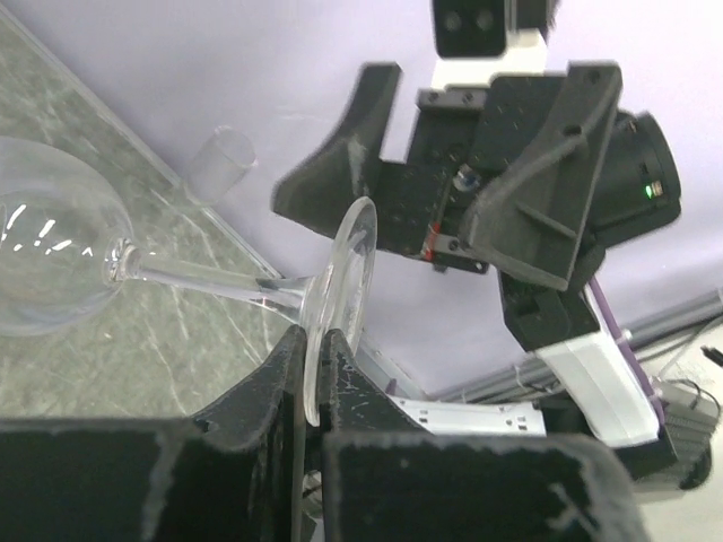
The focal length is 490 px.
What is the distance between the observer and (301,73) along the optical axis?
0.632 meters

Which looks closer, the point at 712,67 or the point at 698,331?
the point at 712,67

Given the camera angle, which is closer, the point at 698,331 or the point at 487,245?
the point at 487,245

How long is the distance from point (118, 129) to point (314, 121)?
0.286 metres

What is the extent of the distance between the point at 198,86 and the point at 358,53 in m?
0.239

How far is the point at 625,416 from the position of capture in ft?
1.446

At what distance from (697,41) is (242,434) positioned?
2.082 ft

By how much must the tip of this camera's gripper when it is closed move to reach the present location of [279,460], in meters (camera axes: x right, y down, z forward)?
(0.003, 0.006, -0.087)

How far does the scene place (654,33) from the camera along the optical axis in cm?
52.2

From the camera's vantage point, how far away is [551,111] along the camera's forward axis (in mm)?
212

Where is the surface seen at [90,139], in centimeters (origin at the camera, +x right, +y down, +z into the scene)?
(-36.5, -17.8, 63.8)

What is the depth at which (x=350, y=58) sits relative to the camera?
605 mm

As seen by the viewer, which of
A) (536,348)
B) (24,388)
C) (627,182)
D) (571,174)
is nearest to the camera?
(571,174)

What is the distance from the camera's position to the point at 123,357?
53.0 centimetres

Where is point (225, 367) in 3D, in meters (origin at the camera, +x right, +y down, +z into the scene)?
(-0.177, 0.125, 0.623)

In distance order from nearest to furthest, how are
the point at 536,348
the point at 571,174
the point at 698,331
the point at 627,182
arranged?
the point at 571,174
the point at 627,182
the point at 536,348
the point at 698,331

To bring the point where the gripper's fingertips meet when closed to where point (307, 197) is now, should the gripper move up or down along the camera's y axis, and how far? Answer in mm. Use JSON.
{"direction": "up", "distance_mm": 51}

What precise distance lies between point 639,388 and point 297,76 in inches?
20.62

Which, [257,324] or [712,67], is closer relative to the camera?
[712,67]

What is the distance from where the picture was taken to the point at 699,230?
62.4 cm

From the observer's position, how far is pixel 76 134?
0.625 metres

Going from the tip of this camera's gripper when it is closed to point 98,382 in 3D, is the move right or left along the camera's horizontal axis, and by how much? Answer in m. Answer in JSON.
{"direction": "left", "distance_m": 0.264}

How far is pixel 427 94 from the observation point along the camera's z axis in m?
0.273

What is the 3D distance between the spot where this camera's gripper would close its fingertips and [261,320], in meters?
0.577

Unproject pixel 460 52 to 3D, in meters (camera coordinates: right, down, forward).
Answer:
(0.055, -0.122, 0.274)

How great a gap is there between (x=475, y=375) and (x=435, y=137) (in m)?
0.651

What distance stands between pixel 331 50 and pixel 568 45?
274mm
